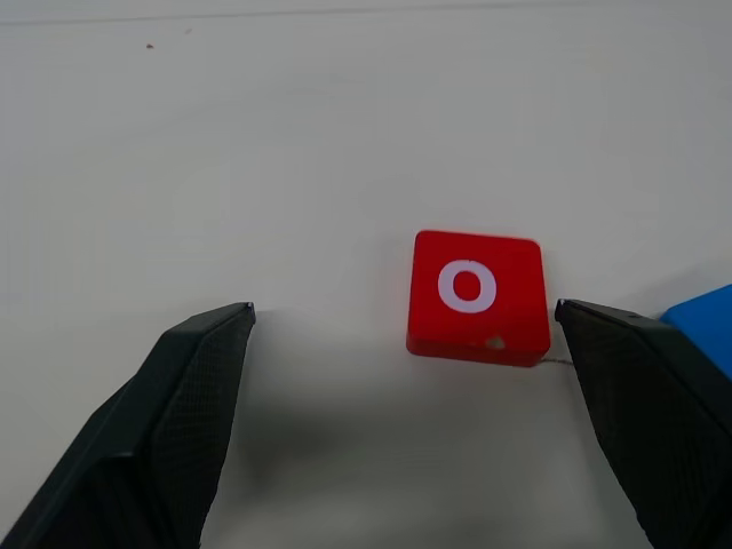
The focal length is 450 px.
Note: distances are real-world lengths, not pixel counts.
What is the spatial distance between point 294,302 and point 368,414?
33 mm

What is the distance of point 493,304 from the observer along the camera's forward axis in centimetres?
10.3

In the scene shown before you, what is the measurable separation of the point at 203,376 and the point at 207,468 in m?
0.015

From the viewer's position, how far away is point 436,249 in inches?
4.31

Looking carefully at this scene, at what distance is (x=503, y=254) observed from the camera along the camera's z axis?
0.360ft

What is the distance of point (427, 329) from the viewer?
0.327 ft

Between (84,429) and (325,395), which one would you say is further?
(325,395)

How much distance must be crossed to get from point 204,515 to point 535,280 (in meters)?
0.084

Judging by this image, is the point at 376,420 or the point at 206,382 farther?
the point at 376,420

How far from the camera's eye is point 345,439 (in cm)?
9.8

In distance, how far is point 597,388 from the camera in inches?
3.32

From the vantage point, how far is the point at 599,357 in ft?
0.273

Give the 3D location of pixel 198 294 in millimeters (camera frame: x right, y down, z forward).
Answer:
(-41, 5, 115)

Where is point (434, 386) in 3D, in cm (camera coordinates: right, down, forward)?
(1.7, 2.6, 10.7)

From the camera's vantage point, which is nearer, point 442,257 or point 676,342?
point 676,342

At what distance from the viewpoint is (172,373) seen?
66 millimetres

